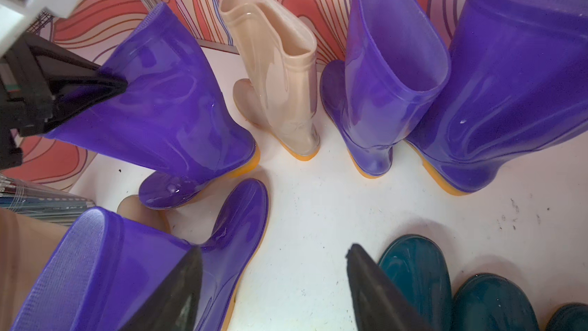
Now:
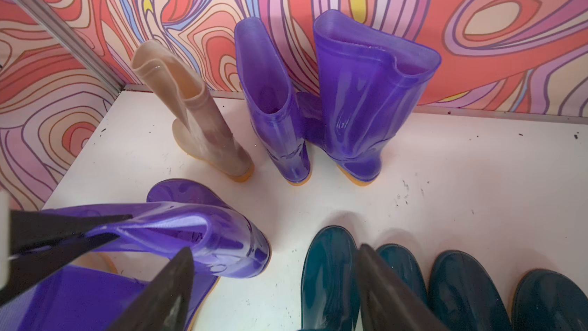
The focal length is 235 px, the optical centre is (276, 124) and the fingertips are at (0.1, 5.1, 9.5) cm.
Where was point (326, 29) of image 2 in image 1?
out of view
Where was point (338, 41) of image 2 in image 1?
[521, 2]
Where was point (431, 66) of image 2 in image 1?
out of view
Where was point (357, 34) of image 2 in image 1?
out of view
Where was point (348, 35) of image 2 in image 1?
out of view
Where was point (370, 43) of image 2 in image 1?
[581, 10]
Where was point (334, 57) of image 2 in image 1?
[502, 26]
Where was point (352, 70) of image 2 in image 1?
[526, 49]
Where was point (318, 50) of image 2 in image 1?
[469, 14]
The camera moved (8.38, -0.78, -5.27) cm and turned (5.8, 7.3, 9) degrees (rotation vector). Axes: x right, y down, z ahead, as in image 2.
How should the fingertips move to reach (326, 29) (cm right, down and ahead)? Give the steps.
Match in image 1: out of view, so can't triangulate
Depth ≈ 29.3 cm
Right of the camera ≈ 6.2 cm
Down from the camera ≈ -11.0 cm
From the fingertips = (right, down, depth) - fingertips = (6.2, -11.0, 29.3) - (0.1, 5.1, 9.5) = (6.1, -16.1, 19.8) cm
Between the fingers? no
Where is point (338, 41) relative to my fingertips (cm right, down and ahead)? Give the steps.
Match in image 1: (521, 2)
Lens distortion: small
With the camera's turn undone = (521, 2) rotated by (-5.8, -7.3, -9) degrees = (440, 13)
Shift in x = 440 - 338 = 102 px
Pixels from centre = 440 - 276 = 164 px
Depth = (focal length · move right - pixels from centre · move ahead) / shift = (235 · 8.38 - 164 · (-5.27)) / 102 = (1969.3 - (-864.28)) / 102 = 2833.58 / 102 = 27.8 cm
Right of the camera ≈ 7.3 cm
Down from the camera ≈ -9.1 cm
From the fingertips = (right, down, depth) - fingertips = (7.3, -9.1, 27.8) - (0.1, 5.1, 9.5) = (7.2, -14.2, 18.3) cm
Between the fingers? no
